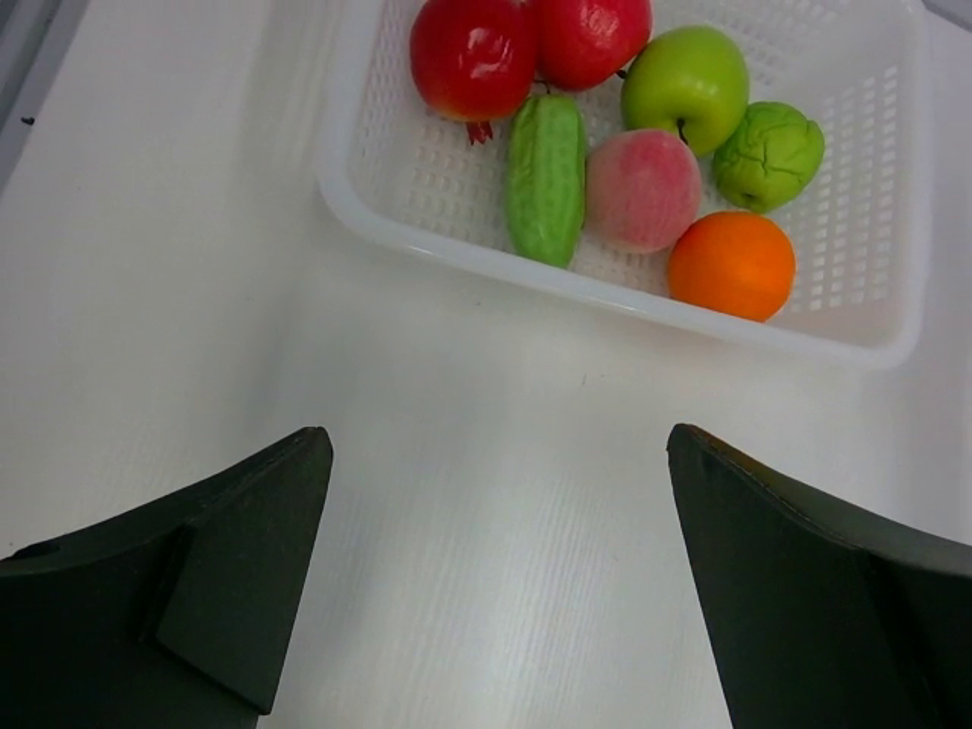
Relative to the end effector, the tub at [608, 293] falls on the right.
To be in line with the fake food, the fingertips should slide 84 millimeters right.
